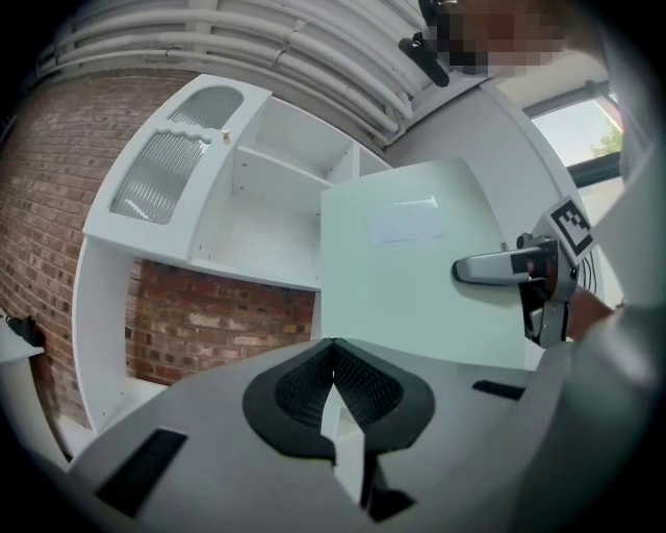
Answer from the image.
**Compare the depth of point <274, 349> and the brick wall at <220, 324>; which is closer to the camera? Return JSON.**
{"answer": "brick wall at <220, 324>"}

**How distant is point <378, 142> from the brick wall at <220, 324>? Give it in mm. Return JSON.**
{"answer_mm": 1766}

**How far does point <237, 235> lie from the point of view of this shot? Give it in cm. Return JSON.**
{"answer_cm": 52.1}

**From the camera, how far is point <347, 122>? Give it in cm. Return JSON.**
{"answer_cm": 108.4}

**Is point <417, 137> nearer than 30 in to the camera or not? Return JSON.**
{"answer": false}

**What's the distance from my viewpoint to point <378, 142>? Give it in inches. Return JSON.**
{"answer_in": 47.8}

